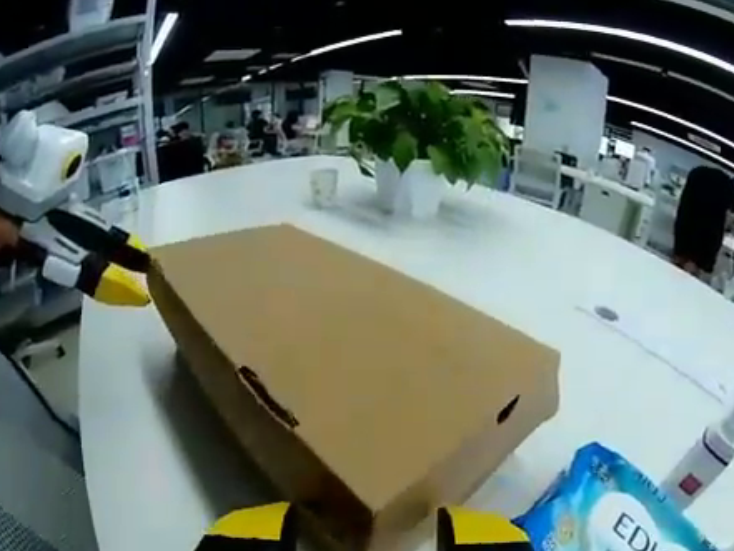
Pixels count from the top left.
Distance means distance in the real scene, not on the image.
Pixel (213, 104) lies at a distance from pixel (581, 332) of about 7169 mm.
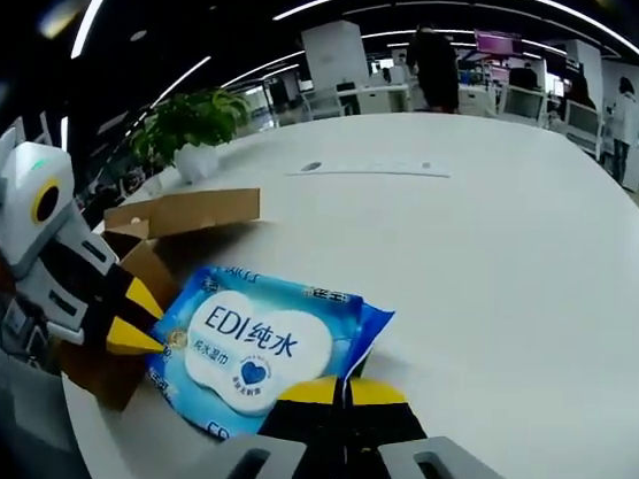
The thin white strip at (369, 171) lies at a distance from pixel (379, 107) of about 2826 mm.
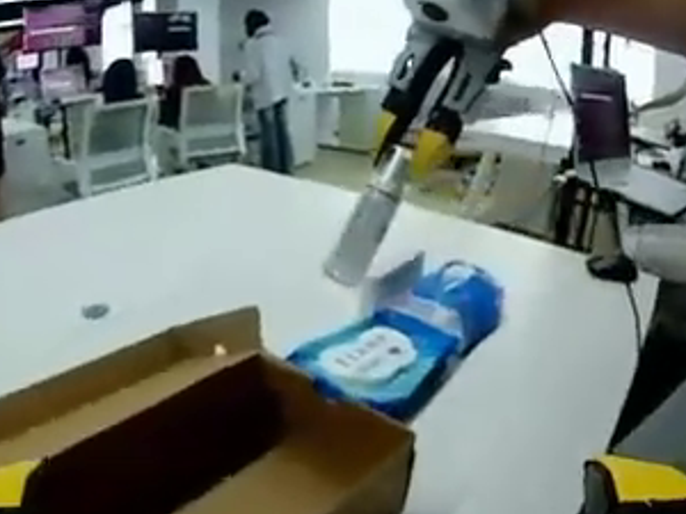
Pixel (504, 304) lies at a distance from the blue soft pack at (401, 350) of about 236 mm.
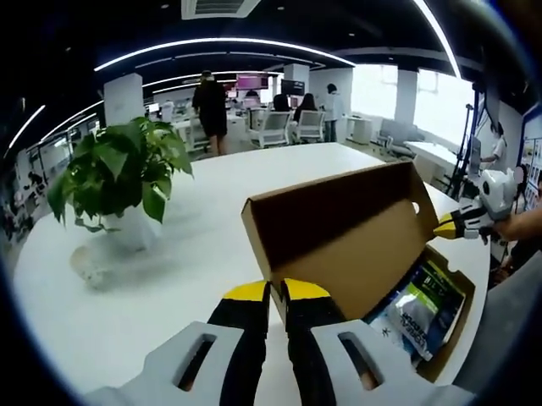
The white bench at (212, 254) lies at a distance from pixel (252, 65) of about 7210 mm.
